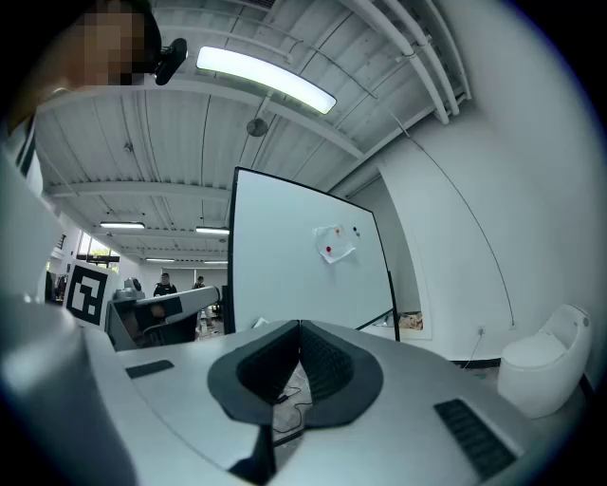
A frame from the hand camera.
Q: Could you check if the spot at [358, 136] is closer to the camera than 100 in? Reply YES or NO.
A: YES
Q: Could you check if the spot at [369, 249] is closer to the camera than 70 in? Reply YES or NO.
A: YES
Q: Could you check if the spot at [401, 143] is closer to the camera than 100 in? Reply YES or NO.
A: YES
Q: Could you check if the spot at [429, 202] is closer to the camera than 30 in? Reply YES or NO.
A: NO
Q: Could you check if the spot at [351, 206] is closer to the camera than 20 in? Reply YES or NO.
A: NO
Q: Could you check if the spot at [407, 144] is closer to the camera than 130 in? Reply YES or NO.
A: YES
